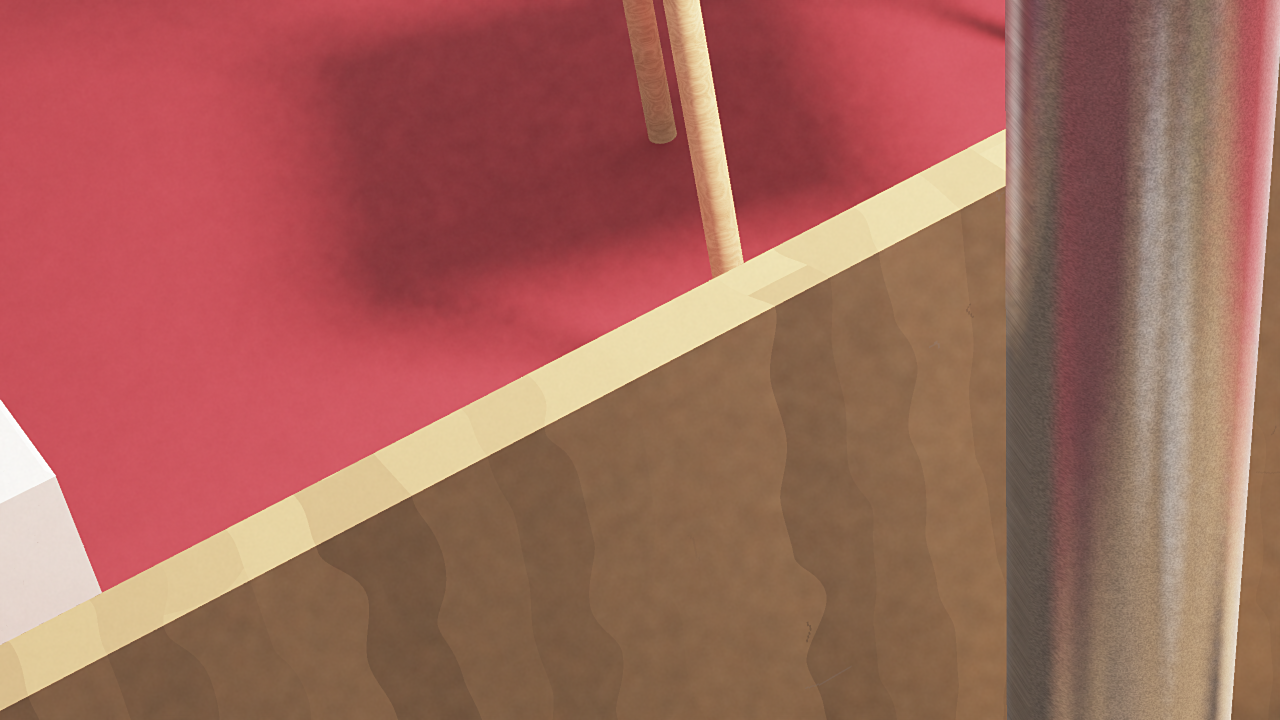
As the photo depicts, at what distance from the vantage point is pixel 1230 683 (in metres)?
0.569

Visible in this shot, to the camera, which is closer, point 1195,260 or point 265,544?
point 1195,260

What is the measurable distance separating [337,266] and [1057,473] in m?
2.047

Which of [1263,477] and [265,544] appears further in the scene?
[1263,477]

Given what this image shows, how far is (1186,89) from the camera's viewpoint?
458mm

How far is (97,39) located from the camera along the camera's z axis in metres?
2.934

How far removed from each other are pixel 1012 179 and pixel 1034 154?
14 mm

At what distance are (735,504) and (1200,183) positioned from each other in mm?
238

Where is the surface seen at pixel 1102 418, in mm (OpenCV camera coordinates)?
(88, 11, 506)

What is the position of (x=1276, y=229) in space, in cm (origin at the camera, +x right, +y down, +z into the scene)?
(17.9, -3.7, 75.1)

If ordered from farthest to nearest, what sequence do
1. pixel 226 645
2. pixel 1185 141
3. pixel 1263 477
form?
pixel 1263 477
pixel 226 645
pixel 1185 141

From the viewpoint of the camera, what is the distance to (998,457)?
0.734 meters

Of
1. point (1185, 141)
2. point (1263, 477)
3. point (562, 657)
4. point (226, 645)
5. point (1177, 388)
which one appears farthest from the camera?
point (1263, 477)

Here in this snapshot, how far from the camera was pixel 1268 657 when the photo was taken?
2.801 feet

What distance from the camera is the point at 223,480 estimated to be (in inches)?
91.03

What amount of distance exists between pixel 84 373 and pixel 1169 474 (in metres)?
2.045

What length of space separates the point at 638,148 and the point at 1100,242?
2133 millimetres

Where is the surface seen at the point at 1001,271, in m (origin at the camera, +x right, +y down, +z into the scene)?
(0.094, -0.023, 0.698)

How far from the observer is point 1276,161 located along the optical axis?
73.6cm

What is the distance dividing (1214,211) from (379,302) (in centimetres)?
202.9

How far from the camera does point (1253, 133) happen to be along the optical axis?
47.2cm

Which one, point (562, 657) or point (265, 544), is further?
point (562, 657)

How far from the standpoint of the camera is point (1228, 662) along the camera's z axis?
1.846ft
